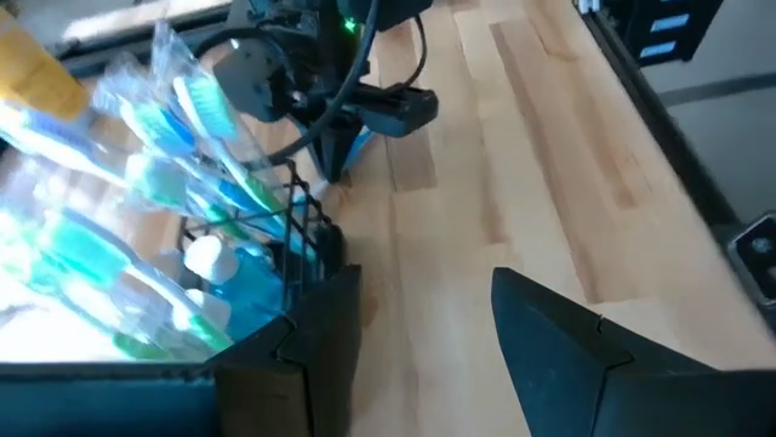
The hand-frame displacement from the fingertips to the toothbrush at (198, 90) is 8.4cm to the left, 5.2cm up and 6.0cm forward.
